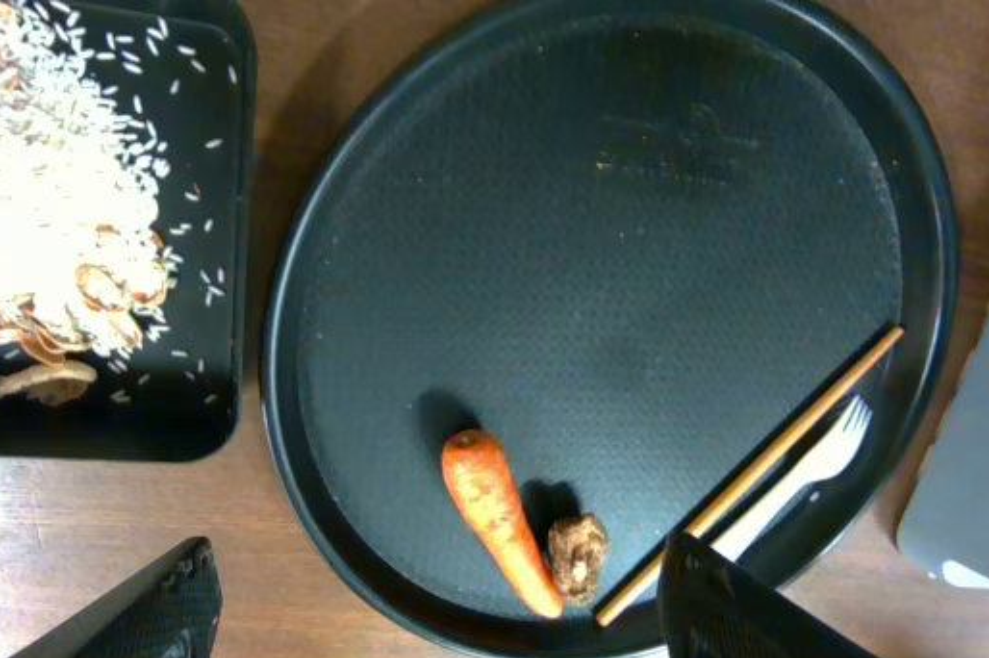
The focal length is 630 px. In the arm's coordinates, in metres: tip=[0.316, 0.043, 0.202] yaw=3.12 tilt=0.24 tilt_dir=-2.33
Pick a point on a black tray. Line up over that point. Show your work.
Black tray: pixel (624, 229)
Going straight down, the gripper lands at: (371, 296)
Offset right in the image: about 0.123 m
Offset up in the image: about 0.031 m
Image right, in the arm's axes = (cos(yaw), sin(yaw)) = (cos(3.12), sin(3.12)) = (-1.000, 0.022)
Image up, in the arm's axes = (-sin(yaw), cos(yaw)) = (-0.022, -1.000)
Move = offset right * image right + offset up * image up = 0.123 * (-1.000, 0.022) + 0.031 * (-0.022, -1.000) = (-0.124, -0.028) m
New position = tip + move = (0.316, 0.043) + (-0.124, -0.028) = (0.192, 0.015) m
Length of the move = sqrt((-0.124)^2 + (-0.028)^2) = 0.127 m
Lined up already (within 0.02 m)? 0.127 >= 0.02, so no
